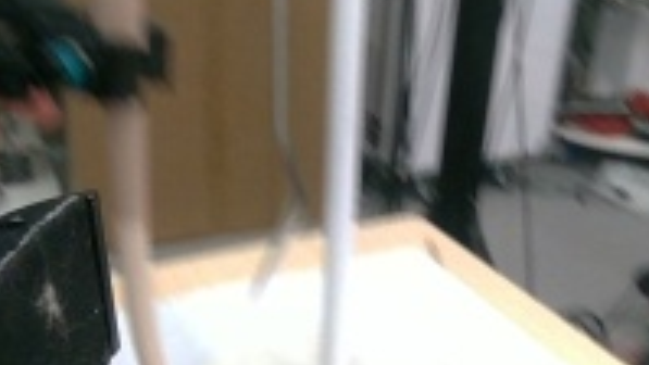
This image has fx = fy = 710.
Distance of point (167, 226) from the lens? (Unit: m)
approx. 2.04 m

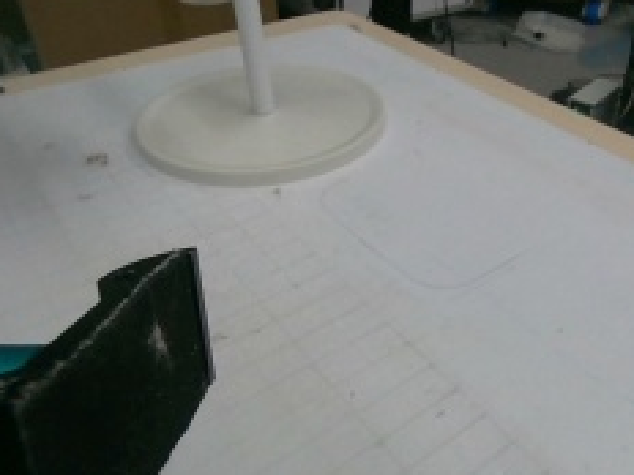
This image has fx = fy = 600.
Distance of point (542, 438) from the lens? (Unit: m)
approx. 0.26 m

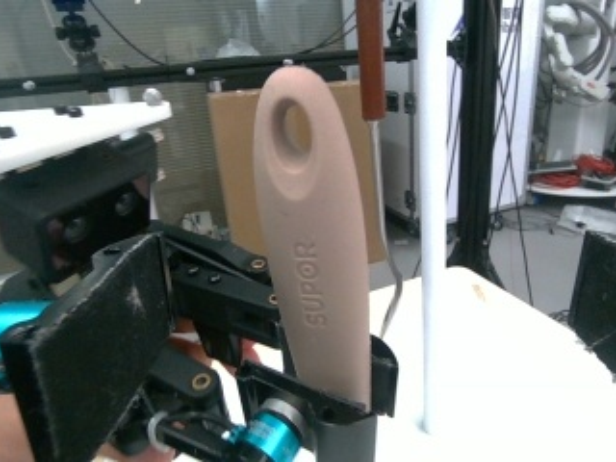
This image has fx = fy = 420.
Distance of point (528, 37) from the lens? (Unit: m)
approx. 1.99 m

